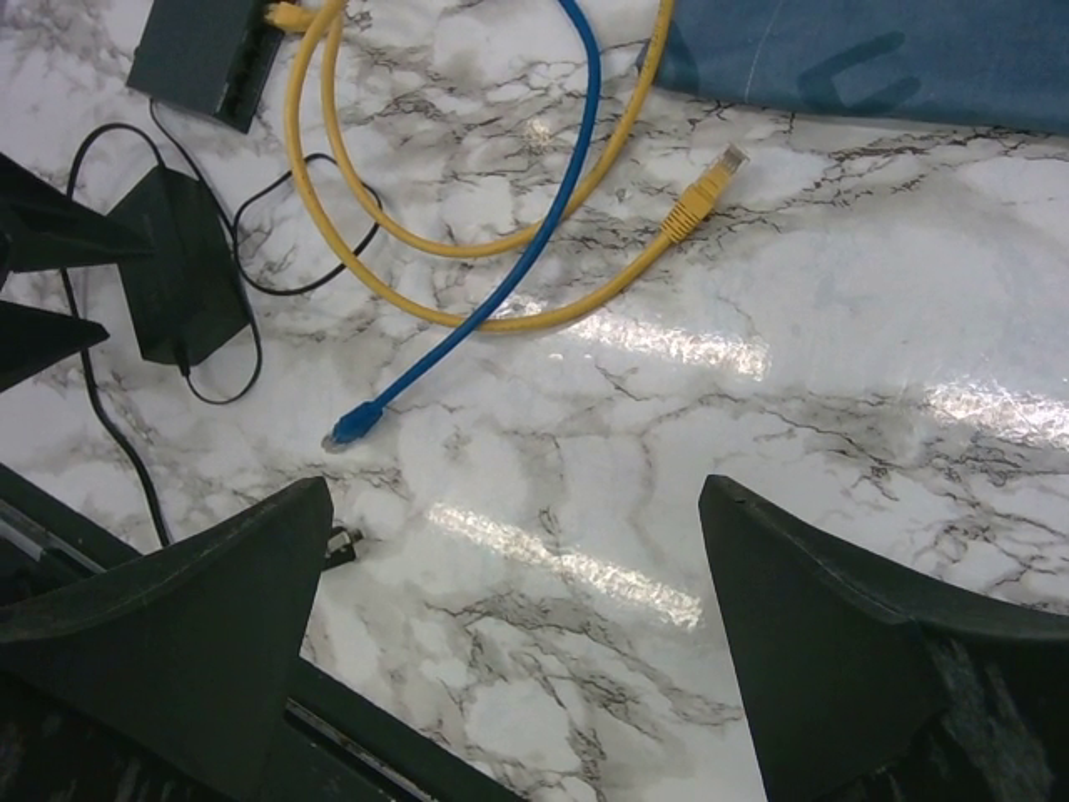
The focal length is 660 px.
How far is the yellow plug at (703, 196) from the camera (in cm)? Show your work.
Physical span ≈ 4.3 cm
Edges: (666, 235), (745, 154)
Span in the image = √((745 - 666)² + (235 - 154)²) = 113 px
Distance = focal length × physical span / span in the image = 660 × 4.3 / 113 = 25.1 cm
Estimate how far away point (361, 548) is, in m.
0.345
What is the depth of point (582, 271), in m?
0.301
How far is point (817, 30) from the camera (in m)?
0.252
